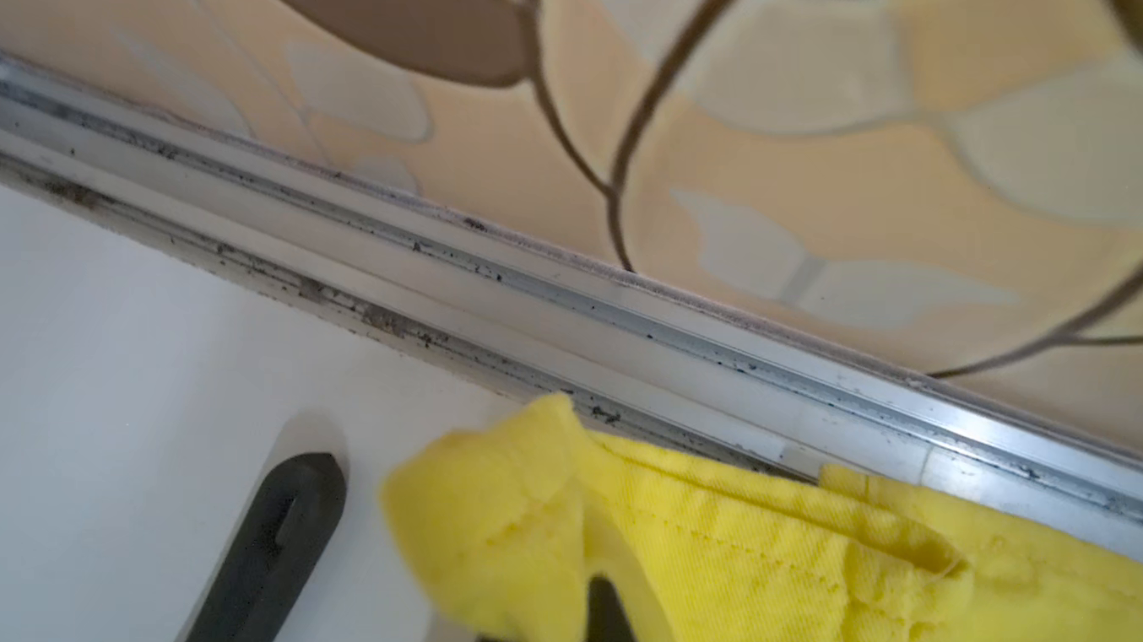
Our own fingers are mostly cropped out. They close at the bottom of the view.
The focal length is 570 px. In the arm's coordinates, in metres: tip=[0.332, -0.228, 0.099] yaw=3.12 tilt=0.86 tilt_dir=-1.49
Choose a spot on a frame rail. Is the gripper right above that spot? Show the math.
Frame rail: at (600, 301)
Where the gripper would land: (548, 617)
Offset right in the image ≈ 0.009 m
Offset up in the image ≈ 0.103 m
Image right, in the arm's axes = (cos(yaw), sin(yaw)) = (cos(3.12), sin(3.12)) = (-1.000, 0.022)
Image up, in the arm's axes = (-sin(yaw), cos(yaw)) = (-0.022, -1.000)
Move = offset right × image right + offset up × image up = 0.009 × (-1.000, 0.022) + 0.103 × (-0.022, -1.000) = (-0.011, -0.103) m
New position = tip + move = (0.332, -0.228) + (-0.011, -0.103) = (0.321, -0.331) m
Length of the move = √((-0.011)² + (-0.103)²) = 0.104 m
Lined up (within 0.02 m)? 0.104 ≥ 0.02, so no
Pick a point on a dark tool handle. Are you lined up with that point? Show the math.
Dark tool handle: at (241, 616)
Where the gripper would land: (548, 617)
Offset right in the image ≈ -0.098 m
Offset up in the image ≈ -0.007 m
Image right, in the arm's axes = (cos(yaw), sin(yaw)) = (cos(3.12), sin(3.12)) = (-1.000, 0.022)
Image up, in the arm's axes = (-sin(yaw), cos(yaw)) = (-0.022, -1.000)
Move = offset right × image right + offset up × image up = -0.098 × (-1.000, 0.022) + (-0.007) × (-0.022, -1.000) = (0.098, 0.005) m
New position = tip + move = (0.332, -0.228) + (0.098, 0.005) = (0.430, -0.223) m
Length of the move = √(0.098² + 0.005²) = 0.098 m
Lined up (within 0.02 m)? 0.098 ≥ 0.02, so no
